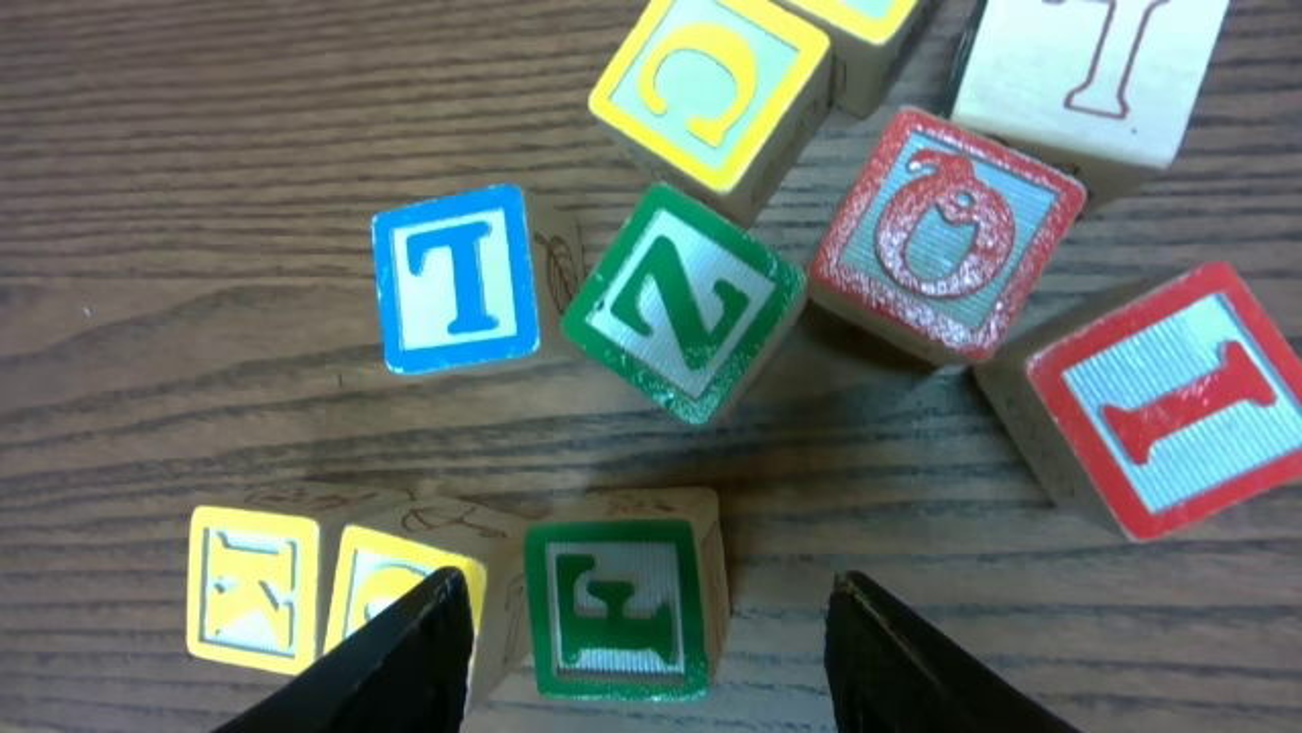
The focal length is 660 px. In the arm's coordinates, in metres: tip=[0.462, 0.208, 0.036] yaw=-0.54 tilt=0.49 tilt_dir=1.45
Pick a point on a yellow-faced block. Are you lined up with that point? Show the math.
Yellow-faced block: at (713, 94)
Where the gripper would land: (658, 583)
Gap right in the image ≈ 0.008 m
Gap up in the image ≈ 0.078 m
Image right, in the arm's axes = (cos(yaw), sin(yaw)) = (cos(-0.54), sin(-0.54)) = (0.858, -0.514)
Image up, in the arm's axes = (-sin(yaw), cos(yaw)) = (0.514, 0.858)
Move = gap right × image right + gap up × image up = 0.008 × (0.858, -0.514) + 0.078 × (0.514, 0.858) = (0.047, 0.063) m
Goal = tip + move = (0.462, 0.208) + (0.047, 0.063) = (0.509, 0.271) m
Length of the move = √(0.047² + 0.063²) = 0.079 m
Lined up (within 0.02 m)? 0.079 ≥ 0.02, so no
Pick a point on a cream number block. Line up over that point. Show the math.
Cream number block: at (1079, 70)
Where the gripper would land: (658, 583)
Gap right in the image ≈ 0.061 m
Gap up in the image ≈ 0.077 m
Image right, in the arm's axes = (cos(yaw), sin(yaw)) = (cos(-0.54), sin(-0.54)) = (0.858, -0.514)
Image up, in the arm's axes = (-sin(yaw), cos(yaw)) = (0.514, 0.858)
Move = gap right × image right + gap up × image up = 0.061 × (0.858, -0.514) + 0.077 × (0.514, 0.858) = (0.092, 0.035) m
Goal = tip + move = (0.462, 0.208) + (0.092, 0.035) = (0.554, 0.243) m
Length of the move = √(0.092² + 0.035²) = 0.098 m
Already lined up (within 0.02 m)? 0.098 ≥ 0.02, so no
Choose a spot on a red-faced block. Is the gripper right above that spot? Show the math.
Red-faced block: at (957, 214)
Where the gripper would land: (658, 583)
Gap right in the image ≈ 0.045 m
Gap up in the image ≈ 0.057 m
Image right, in the arm's axes = (cos(yaw), sin(yaw)) = (cos(-0.54), sin(-0.54)) = (0.858, -0.514)
Image up, in the arm's axes = (-sin(yaw), cos(yaw)) = (0.514, 0.858)
Move = gap right × image right + gap up × image up = 0.045 × (0.858, -0.514) + 0.057 × (0.514, 0.858) = (0.068, 0.026) m
Goal = tip + move = (0.462, 0.208) + (0.068, 0.026) = (0.530, 0.234) m
Length of the move = √(0.068² + 0.026²) = 0.073 m
Lined up (within 0.02 m)? 0.073 ≥ 0.02, so no
